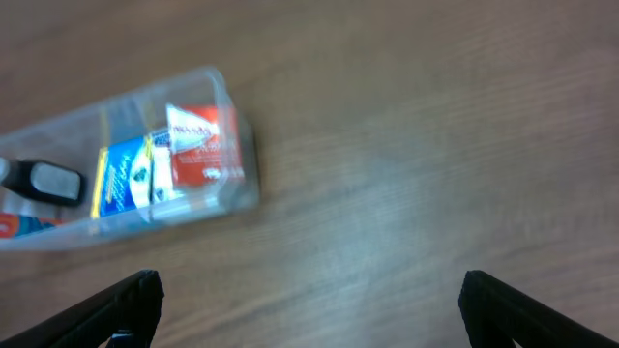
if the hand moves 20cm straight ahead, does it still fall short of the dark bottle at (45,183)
Yep.
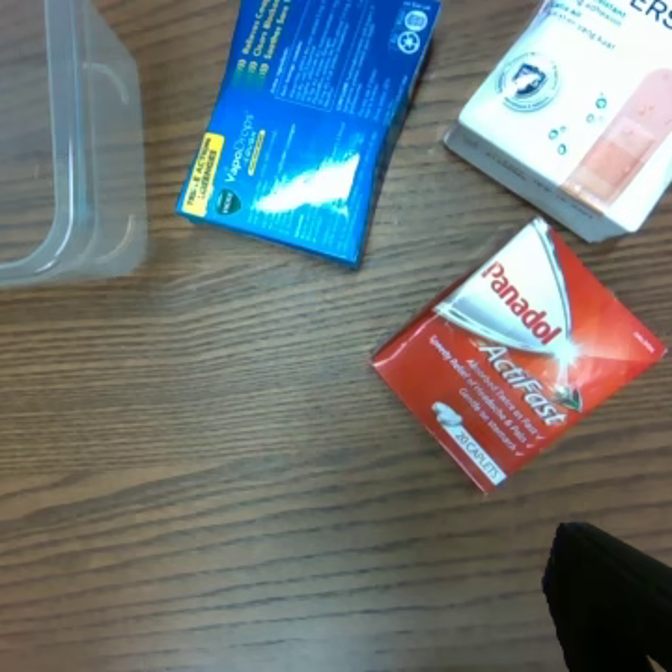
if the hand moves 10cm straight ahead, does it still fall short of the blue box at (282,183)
Yep.
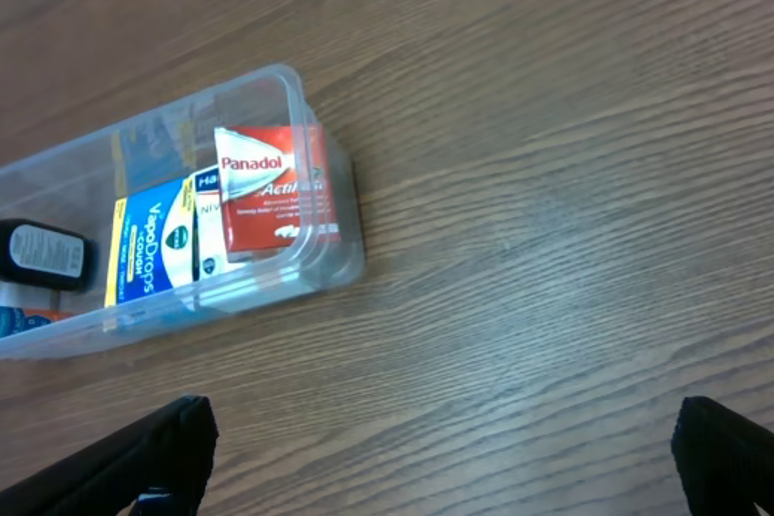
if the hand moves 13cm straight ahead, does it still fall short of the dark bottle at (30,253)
Yep.
